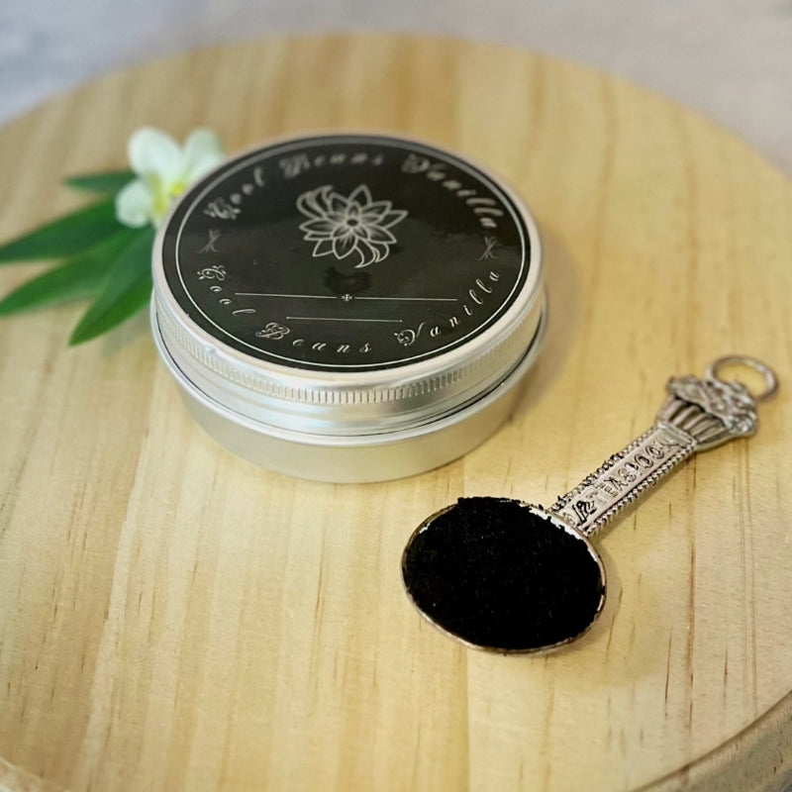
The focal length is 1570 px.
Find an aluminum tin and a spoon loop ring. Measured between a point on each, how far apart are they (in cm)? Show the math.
Aluminum tin: pixel (362, 337), depth ≈ 31.7 cm
Spoon loop ring: pixel (749, 364), depth ≈ 34.9 cm
Gap across the image ≈ 8.6 cm
Depth gap = 34.9 - 31.7 = 3.2 cm
Total distance = √(gap across the image² + depth gap²) = √(8.6² + 3.2²) = 9.2 cm
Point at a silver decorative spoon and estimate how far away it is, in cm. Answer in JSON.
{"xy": [553, 548], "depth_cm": 30.7}
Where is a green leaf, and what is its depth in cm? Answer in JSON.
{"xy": [120, 290], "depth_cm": 35.8}
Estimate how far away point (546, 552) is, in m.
0.306
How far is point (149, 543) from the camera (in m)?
0.316
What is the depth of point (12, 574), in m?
0.311
